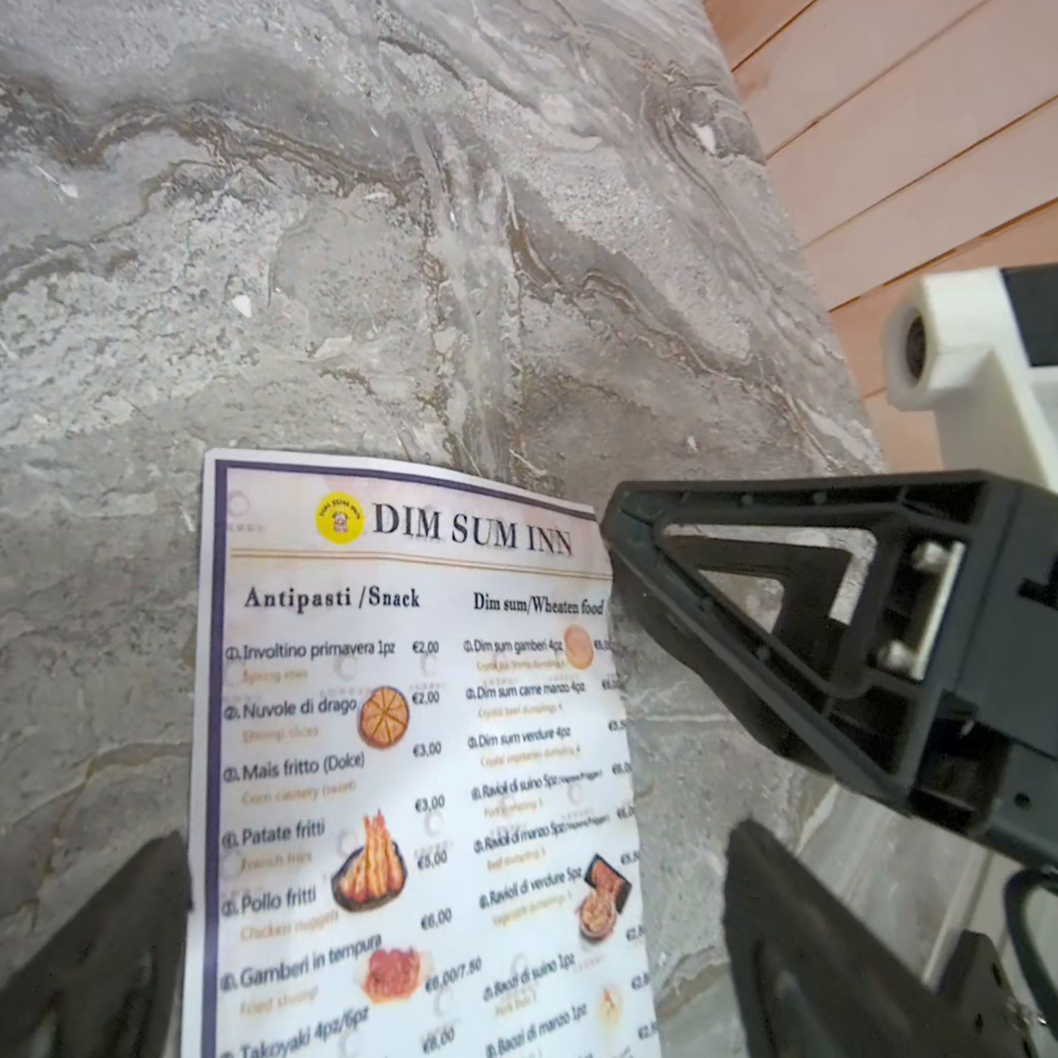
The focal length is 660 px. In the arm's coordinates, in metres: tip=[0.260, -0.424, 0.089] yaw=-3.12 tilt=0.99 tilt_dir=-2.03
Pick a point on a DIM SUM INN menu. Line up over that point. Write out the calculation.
DIM SUM INN menu: pixel (416, 874)
Where the gripper would land: (274, 818)
Offset right in the picture ≈ 0.039 m
Offset up in the picture ≈ -0.014 m
Picture right, in the arm's axes = (cos(yaw), sin(yaw)) = (cos(-3.12), sin(-3.12)) = (-1.000, -0.022)
Picture up, in the arm's axes = (-sin(yaw), cos(yaw)) = (0.022, -1.000)
Move = offset right × picture right + offset up × picture up = 0.039 × (-1.000, -0.022) + (-0.014) × (0.022, -1.000) = (-0.039, 0.013) m
Goal = tip + move = (0.260, -0.424) + (-0.039, 0.013) = (0.221, -0.411) m
Length of the move = √((-0.039)² + 0.013²) = 0.041 m
Lined up already (within 0.02 m)? 0.041 ≥ 0.02, so no
